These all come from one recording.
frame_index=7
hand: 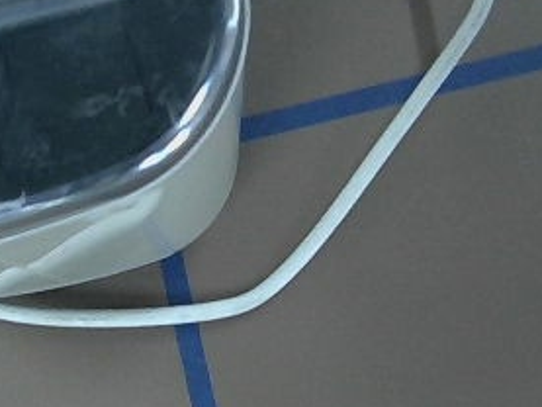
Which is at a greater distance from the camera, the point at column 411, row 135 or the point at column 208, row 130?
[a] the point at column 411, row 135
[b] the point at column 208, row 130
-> a
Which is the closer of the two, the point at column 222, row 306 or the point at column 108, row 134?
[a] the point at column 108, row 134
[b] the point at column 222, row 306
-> a
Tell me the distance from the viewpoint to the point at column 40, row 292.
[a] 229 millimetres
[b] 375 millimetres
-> b
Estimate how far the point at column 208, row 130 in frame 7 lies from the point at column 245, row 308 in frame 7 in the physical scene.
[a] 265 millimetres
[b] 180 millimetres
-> b
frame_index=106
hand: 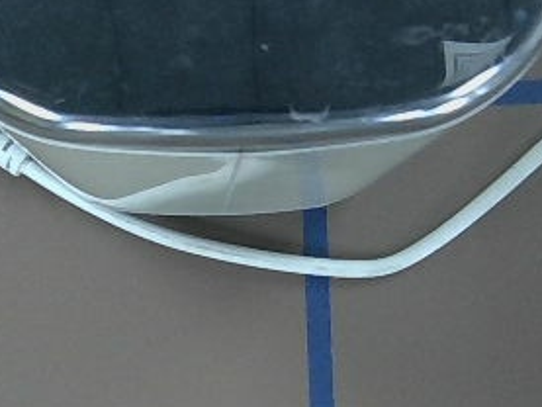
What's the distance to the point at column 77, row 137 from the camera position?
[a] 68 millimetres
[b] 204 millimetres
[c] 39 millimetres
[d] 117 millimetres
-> b
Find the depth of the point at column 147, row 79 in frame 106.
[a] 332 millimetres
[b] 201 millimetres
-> b
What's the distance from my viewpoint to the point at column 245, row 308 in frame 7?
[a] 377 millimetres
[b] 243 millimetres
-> a
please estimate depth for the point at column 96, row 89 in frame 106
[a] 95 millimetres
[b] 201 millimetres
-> b
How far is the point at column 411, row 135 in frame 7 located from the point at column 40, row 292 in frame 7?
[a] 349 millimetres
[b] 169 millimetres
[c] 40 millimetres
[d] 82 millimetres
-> b
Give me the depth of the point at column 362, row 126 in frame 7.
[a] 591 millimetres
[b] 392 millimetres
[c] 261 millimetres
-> b
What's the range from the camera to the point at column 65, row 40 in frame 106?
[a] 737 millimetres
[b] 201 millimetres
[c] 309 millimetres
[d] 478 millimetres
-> b
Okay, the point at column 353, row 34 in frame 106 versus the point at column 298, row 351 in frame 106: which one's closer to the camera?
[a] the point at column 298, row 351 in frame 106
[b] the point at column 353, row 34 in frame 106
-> b
